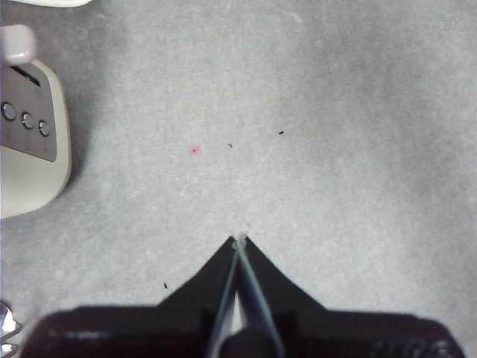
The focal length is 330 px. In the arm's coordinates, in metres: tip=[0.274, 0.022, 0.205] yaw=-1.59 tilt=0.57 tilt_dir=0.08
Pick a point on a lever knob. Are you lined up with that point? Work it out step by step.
Lever knob: at (19, 44)
Where the gripper would land: (254, 244)
Error right in the picture: about -0.158 m
Error up in the picture: about 0.129 m
Picture right, in the arm's axes = (cos(yaw), sin(yaw)) = (cos(-1.59), sin(-1.59)) = (-0.019, -1.000)
Picture up, in the arm's axes = (-sin(yaw), cos(yaw)) = (1.000, -0.019)
Move = error right * picture right + error up * picture up = -0.158 * (-0.019, -1.000) + 0.129 * (1.000, -0.019) = (0.132, 0.156) m
New position = tip + move = (0.274, 0.022) + (0.132, 0.156) = (0.406, 0.178) m
Length of the move = sqrt(0.132^2 + 0.156^2) = 0.204 m
Lined up (within 0.02 m)? 0.204 >= 0.02, so no
